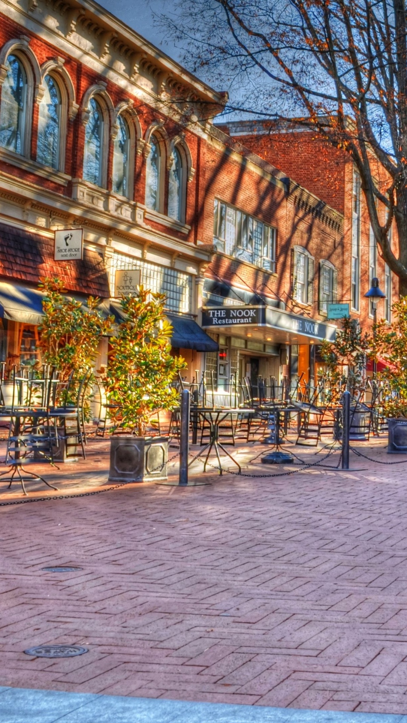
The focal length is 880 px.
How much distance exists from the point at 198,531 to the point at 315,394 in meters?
11.4

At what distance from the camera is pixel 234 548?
675 centimetres

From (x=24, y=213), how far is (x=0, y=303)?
286 centimetres

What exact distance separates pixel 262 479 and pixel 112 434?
2.15 metres

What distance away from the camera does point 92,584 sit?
548cm

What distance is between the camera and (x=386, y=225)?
21031 millimetres

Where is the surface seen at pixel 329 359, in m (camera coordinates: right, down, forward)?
(2.87, -0.05, 20.02)

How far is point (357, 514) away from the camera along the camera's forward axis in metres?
8.58

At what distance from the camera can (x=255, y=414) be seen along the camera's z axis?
19594mm

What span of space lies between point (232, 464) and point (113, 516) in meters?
5.45

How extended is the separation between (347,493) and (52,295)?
803 cm

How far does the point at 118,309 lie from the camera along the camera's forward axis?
22922mm

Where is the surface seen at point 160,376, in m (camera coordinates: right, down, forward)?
(-0.54, 0.19, 11.02)

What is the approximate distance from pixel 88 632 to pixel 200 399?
61.3 ft

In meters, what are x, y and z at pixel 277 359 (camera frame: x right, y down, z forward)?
(2.88, -0.07, 34.22)

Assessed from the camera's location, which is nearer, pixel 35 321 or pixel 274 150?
pixel 35 321

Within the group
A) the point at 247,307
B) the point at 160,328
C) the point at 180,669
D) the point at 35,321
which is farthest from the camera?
the point at 247,307

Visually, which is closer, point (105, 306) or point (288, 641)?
point (288, 641)

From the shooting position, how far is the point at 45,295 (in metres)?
19.8

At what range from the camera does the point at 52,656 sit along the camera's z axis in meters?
4.04

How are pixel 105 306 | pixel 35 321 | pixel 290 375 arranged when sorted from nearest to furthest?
pixel 35 321 → pixel 105 306 → pixel 290 375

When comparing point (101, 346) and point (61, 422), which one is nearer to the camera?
point (61, 422)

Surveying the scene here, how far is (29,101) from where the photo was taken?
65.8 feet
